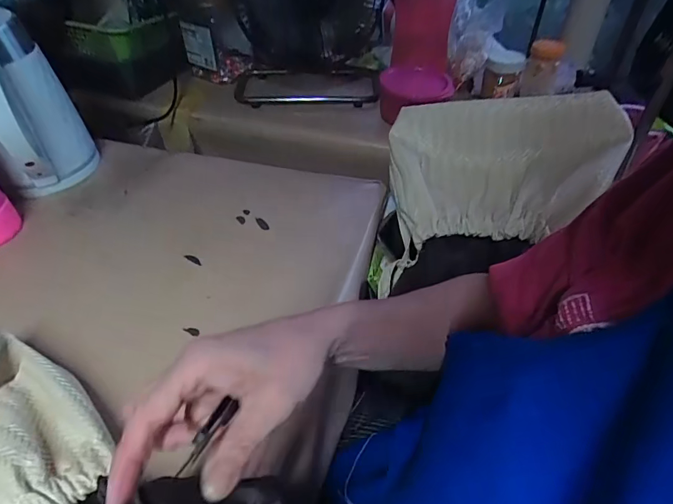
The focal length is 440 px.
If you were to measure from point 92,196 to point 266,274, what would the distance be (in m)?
0.300

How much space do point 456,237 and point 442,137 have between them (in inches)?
6.86

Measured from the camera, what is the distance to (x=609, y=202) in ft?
0.813

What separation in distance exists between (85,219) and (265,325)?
17.06 inches

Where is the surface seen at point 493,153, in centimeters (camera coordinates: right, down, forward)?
(22.0, -13.8, 61.4)

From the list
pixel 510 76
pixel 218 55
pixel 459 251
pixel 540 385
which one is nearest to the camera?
pixel 540 385

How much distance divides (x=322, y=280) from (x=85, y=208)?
0.342m

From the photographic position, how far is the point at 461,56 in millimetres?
946

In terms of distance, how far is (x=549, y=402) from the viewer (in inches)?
8.31

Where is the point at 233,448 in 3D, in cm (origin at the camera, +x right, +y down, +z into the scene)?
(-5.2, 9.9, 22.0)

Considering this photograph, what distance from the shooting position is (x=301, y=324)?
0.912 ft

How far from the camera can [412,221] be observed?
56.5 cm

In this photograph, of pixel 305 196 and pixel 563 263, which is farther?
pixel 305 196

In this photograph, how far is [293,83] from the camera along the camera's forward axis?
3.108ft

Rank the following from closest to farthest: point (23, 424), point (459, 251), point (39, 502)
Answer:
point (39, 502), point (23, 424), point (459, 251)

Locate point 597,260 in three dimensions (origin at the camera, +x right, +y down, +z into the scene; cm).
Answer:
(15.3, 0.5, 25.6)

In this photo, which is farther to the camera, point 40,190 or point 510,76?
point 510,76

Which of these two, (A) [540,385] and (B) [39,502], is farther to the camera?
(B) [39,502]

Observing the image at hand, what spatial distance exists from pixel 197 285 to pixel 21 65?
35.9cm

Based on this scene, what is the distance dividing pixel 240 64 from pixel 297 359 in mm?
883

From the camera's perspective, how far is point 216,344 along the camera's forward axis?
0.250 m

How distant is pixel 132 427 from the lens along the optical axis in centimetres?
22.8

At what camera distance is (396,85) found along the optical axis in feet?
2.767
